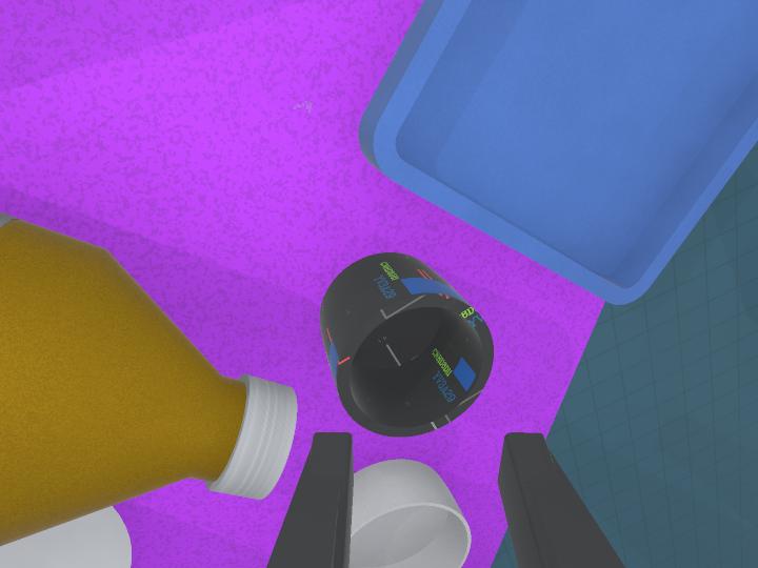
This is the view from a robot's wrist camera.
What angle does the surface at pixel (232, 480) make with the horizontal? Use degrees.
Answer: 11
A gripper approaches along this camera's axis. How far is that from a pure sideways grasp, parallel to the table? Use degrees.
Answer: 62
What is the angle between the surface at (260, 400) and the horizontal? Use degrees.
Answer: 72
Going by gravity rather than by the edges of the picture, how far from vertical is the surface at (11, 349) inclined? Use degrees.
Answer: 43
